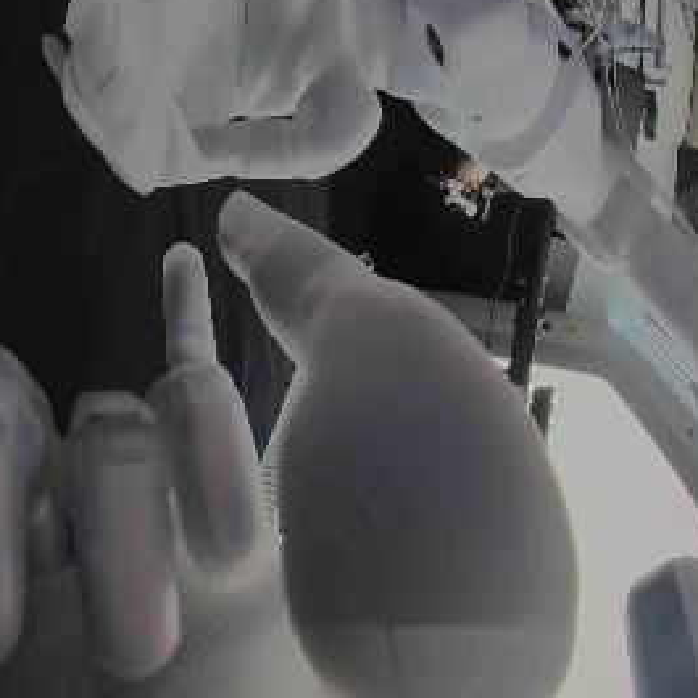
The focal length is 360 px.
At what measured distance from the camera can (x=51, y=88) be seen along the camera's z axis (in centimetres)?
37.4

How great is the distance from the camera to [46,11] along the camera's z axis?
32.4 centimetres

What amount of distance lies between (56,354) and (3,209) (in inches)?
8.67

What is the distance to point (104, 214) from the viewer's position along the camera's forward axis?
537 mm

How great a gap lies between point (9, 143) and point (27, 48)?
5.15 inches

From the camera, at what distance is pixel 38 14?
31.2 cm

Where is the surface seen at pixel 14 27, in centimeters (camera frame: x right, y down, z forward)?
(-45.9, -40.1, 28.0)

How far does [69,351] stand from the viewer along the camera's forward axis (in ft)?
1.617

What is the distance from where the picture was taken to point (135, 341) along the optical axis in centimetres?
67.0

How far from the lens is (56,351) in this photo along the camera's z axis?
0.462 meters

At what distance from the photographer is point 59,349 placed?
1.532 ft

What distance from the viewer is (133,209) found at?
61.3 centimetres

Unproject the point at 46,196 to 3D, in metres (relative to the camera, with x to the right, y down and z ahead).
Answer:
(-0.470, -0.207, 0.406)

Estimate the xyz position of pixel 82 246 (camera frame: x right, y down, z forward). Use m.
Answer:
(-0.461, -0.154, 0.497)
